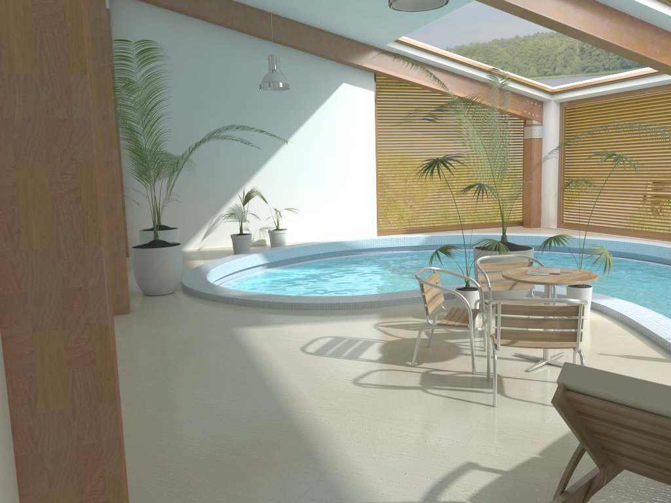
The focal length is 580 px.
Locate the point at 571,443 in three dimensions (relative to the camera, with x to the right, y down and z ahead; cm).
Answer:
(134, 108, 329)

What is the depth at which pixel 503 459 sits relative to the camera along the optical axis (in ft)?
10.3

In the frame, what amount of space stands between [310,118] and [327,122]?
0.41 metres

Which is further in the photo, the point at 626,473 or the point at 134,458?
the point at 134,458

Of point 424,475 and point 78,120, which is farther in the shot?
point 424,475

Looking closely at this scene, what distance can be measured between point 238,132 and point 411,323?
294 inches

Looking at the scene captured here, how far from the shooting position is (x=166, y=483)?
2.98 m

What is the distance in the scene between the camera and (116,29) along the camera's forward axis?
435 inches

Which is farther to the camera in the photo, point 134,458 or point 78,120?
point 134,458

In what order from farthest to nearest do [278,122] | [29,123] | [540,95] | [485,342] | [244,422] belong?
1. [540,95]
2. [278,122]
3. [485,342]
4. [244,422]
5. [29,123]

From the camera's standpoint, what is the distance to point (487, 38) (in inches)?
750

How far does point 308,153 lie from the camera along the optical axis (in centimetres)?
1260

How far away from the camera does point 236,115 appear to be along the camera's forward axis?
12.0m

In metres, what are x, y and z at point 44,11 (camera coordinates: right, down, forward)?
(-0.82, -0.68, 1.65)

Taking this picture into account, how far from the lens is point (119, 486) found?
188 centimetres

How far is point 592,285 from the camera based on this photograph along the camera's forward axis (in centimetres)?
873

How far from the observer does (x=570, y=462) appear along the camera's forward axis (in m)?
2.26

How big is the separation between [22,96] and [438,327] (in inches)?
136

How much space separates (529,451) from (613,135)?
1135 centimetres

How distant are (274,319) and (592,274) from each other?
3.21 m

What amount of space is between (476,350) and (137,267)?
456cm

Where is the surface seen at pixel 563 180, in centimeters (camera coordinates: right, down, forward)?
(548, -171, 1399)

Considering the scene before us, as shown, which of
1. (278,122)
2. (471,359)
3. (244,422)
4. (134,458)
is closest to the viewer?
(134,458)
